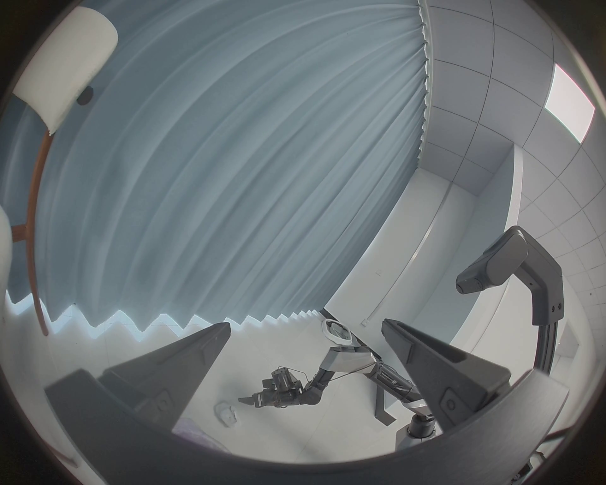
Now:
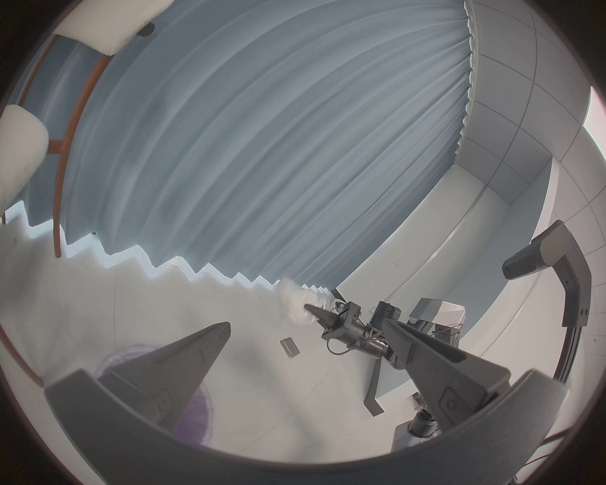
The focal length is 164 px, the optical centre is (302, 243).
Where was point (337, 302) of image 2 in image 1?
[328, 322]
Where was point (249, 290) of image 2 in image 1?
[239, 332]
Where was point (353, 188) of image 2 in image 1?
[327, 216]
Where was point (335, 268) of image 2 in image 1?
[320, 290]
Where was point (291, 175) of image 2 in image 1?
[264, 217]
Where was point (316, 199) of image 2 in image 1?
[292, 234]
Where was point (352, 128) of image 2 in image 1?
[319, 161]
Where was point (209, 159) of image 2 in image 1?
[179, 219]
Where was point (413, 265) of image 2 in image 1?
[395, 272]
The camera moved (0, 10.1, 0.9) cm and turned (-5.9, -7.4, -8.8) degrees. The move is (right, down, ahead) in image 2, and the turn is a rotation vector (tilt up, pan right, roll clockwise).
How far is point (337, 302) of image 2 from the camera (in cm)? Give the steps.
In image 1: (328, 322)
Lens distortion: small
With the camera's turn undone = (328, 322) rotated by (5.9, 7.4, 8.8) degrees = (338, 308)
Shift in y = 308 - 302 = 6 px, too small to triangulate
Depth ≈ 204.7 cm
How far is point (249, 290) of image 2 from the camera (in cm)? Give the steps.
In image 1: (239, 332)
Lens distortion: too large to triangulate
Depth ≈ 102.6 cm
